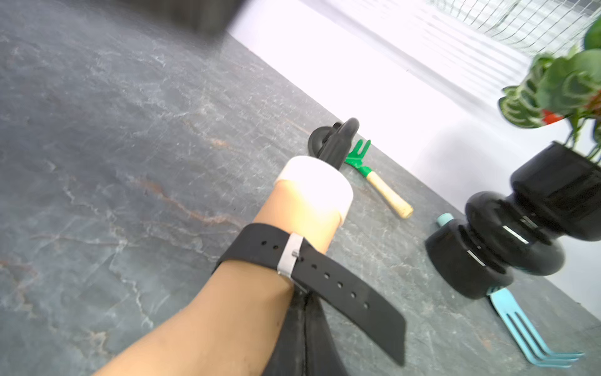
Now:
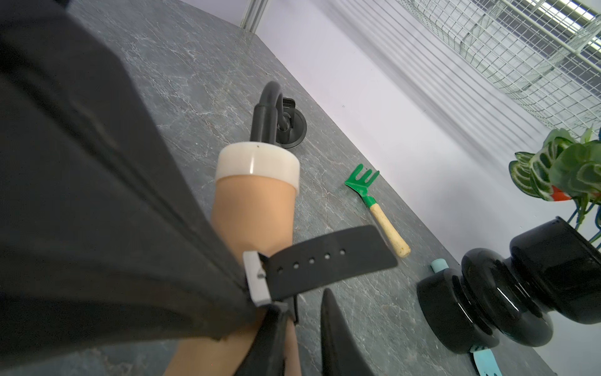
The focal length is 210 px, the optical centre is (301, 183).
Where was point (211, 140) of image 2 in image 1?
[192, 138]
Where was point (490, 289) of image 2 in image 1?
[496, 229]
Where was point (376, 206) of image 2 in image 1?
[372, 174]
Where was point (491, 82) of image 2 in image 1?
[468, 24]
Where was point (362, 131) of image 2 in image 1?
[348, 105]
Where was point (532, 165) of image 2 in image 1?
[520, 94]
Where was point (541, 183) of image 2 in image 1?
[531, 110]
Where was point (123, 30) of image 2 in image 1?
[85, 47]
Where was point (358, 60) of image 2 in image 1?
[332, 33]
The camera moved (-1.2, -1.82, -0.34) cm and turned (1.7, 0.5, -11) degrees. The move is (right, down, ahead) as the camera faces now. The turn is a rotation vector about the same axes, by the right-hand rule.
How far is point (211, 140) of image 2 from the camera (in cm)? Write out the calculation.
In image 1: (192, 138)
Lens distortion: small
Corrected for the turn = (192, 138) rotated by (-1.7, -0.5, 11) degrees = (200, 124)
Parallax in y = 124 - 140 = -16 px
Pixels from centre = 124 - 183 = -59 px
Depth = (focal length * move down - pixels from centre * move ahead) / parallax = (210 * (-1.82) - (-59) * (-0.34)) / (-16) = (-382.2 - 20.06) / (-16) = -402.26 / (-16) = 25.1 cm
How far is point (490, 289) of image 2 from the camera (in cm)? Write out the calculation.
In image 1: (496, 229)
Lens distortion: small, but non-square pixels can throw off triangulation
Estimated depth ≈ 24.4 cm
